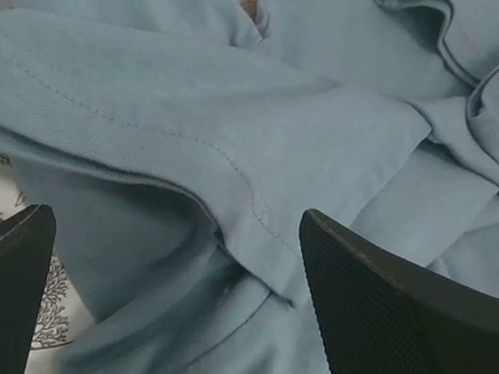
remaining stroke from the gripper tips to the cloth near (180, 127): 3 cm
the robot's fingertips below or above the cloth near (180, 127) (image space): below
